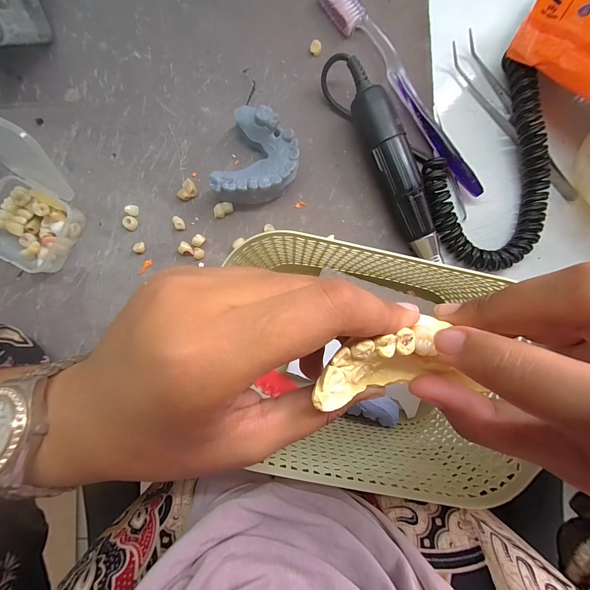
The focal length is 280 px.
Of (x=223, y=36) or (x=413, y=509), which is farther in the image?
(x=223, y=36)

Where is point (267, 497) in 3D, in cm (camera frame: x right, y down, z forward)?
(-1.5, 10.8, 15.0)

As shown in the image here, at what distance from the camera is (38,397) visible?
0.344ft

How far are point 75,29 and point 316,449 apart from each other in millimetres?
335

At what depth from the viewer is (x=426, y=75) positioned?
213 millimetres

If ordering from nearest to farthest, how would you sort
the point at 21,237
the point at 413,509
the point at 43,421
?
1. the point at 43,421
2. the point at 413,509
3. the point at 21,237

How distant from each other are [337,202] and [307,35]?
12.9 cm

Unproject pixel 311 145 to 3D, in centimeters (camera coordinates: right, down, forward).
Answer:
(1.2, -11.4, 21.8)

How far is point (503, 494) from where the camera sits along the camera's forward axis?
0.454 feet

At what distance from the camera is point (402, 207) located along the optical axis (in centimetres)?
19.9

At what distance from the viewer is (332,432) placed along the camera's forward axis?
0.603ft

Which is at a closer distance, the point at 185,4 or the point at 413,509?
the point at 413,509

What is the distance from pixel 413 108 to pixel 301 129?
0.274ft

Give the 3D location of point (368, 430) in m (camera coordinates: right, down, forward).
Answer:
(0.051, 0.093, 0.196)

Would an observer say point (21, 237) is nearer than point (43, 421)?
No

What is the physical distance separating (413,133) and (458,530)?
267 millimetres

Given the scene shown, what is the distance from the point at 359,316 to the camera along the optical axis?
0.263ft

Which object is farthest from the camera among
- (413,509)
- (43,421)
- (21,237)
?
(21,237)

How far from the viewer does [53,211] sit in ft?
0.68

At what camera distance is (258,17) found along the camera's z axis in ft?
0.71

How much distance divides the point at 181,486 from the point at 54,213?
0.21 meters

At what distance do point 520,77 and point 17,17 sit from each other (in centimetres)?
34.2

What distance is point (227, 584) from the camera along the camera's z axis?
0.13 meters
